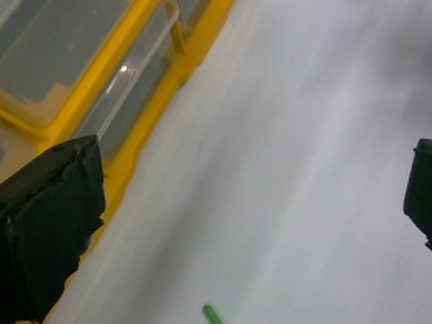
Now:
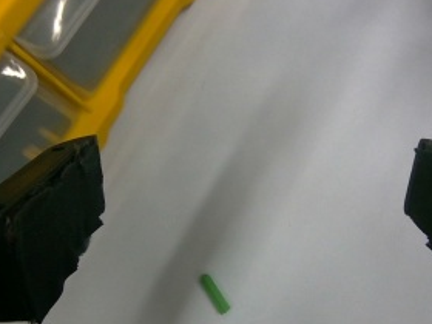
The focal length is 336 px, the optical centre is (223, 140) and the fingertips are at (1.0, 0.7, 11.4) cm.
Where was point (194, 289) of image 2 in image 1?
[198, 319]
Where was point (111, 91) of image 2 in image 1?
[127, 159]
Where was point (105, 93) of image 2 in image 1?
[122, 160]
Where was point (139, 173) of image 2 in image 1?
[151, 221]
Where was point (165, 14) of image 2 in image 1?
[167, 93]
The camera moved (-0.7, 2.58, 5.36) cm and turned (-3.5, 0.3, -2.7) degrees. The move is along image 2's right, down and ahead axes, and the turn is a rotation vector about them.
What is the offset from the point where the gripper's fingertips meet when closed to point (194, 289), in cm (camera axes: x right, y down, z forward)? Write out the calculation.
In image 1: (198, 319)
Lens distortion: small
Corrected for the turn = (198, 319) rotated by (3.5, -0.3, 2.7) degrees = (189, 292)
Parallax in x = 189 - 194 = -5 px, too small to triangulate
Depth ≈ 20.7 cm
Right of the camera = (x - centre x) * depth / focal length = (194 - 223) * 20.7 / 336 = -1.8 cm
Down from the camera = (y - centre y) * depth / focal length = (289 - 140) * 20.7 / 336 = 9.2 cm
From the fingertips = (right, down, depth) - fingertips = (-1.8, 9.2, 20.7) - (1.0, 0.7, 11.4) = (-2.8, 8.5, 9.3) cm
Between the fingers? no
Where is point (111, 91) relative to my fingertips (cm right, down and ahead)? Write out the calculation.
In image 1: (127, 159)
Lens distortion: small
Corrected for the turn = (127, 159) rotated by (3.5, -0.3, 2.7) degrees = (125, 134)
Parallax in y = 134 - 91 = 43 px
Pixels from centre = 134 - 140 = -6 px
Depth = (focal length * move down - pixels from centre * move ahead) / parallax = (336 * 2.58 - (-6) * 5.36) / 43 = (866.88 - (-32.16)) / 43 = 899.04 / 43 = 20.9 cm
Right of the camera = (x - centre x) * depth / focal length = (111 - 223) * 20.9 / 336 = -7.0 cm
Down from the camera = (y - centre y) * depth / focal length = (91 - 140) * 20.9 / 336 = -3.0 cm
From the fingertips = (right, down, depth) - fingertips = (-7.0, -3.0, 20.9) - (1.0, 0.7, 11.4) = (-8.0, -3.7, 9.5) cm
Between the fingers? no
